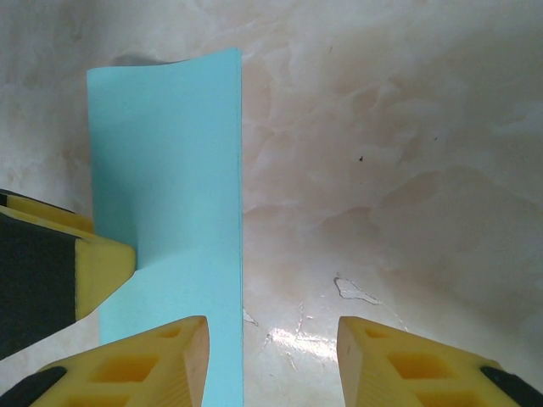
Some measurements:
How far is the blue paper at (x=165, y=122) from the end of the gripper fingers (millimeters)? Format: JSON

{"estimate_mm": 123}

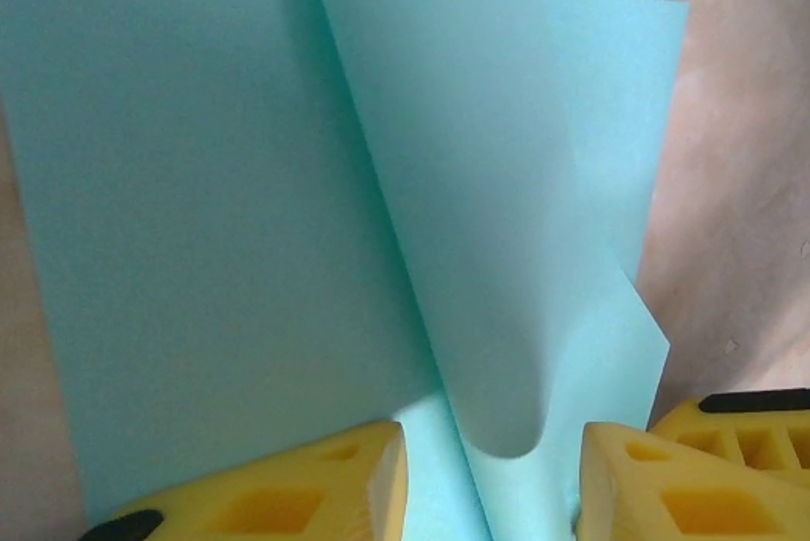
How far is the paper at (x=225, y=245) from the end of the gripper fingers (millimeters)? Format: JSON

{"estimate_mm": 52}

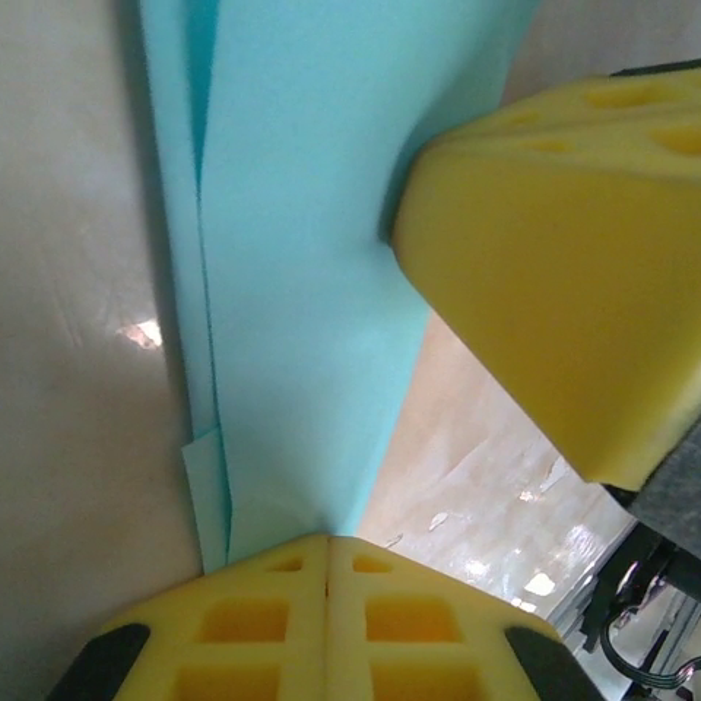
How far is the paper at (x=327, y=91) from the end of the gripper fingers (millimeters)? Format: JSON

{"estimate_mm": 71}

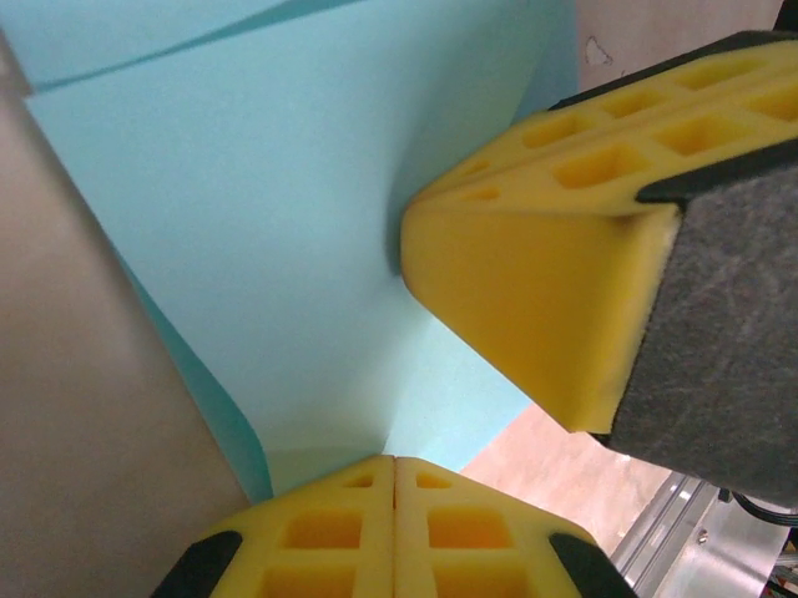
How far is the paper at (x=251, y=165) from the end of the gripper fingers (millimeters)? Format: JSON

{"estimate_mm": 63}

